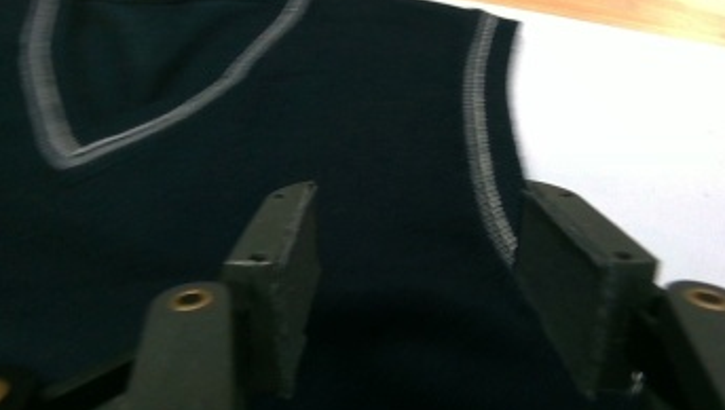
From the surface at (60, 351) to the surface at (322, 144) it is 13cm.
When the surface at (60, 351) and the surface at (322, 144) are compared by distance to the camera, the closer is the surface at (60, 351).
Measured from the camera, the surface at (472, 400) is 15cm away.
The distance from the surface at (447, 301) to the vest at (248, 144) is 12cm.
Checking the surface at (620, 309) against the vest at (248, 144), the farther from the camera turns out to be the vest at (248, 144).
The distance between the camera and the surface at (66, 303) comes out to 18cm.
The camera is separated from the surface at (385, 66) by 24cm.
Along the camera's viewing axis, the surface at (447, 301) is 17cm out.
